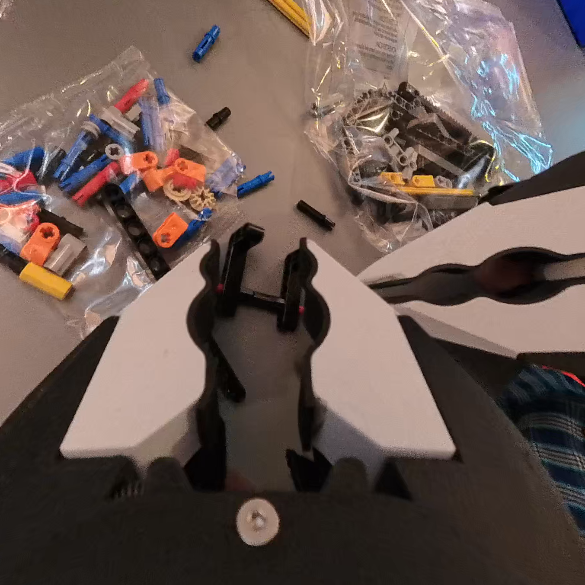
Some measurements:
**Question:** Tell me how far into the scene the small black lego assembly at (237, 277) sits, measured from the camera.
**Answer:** 16.0 cm.

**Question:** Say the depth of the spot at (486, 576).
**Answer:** 4.8 cm.

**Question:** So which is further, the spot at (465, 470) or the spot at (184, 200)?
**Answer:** The spot at (184, 200).

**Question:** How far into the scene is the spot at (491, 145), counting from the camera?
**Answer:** 26.8 cm.

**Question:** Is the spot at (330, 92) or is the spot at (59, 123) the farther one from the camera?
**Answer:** The spot at (330, 92).

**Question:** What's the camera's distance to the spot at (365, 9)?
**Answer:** 21.7 cm.

